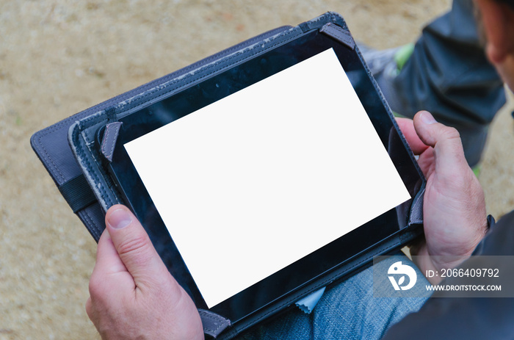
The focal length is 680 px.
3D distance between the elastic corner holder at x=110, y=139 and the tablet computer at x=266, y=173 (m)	0.142
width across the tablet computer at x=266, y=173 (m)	0.245
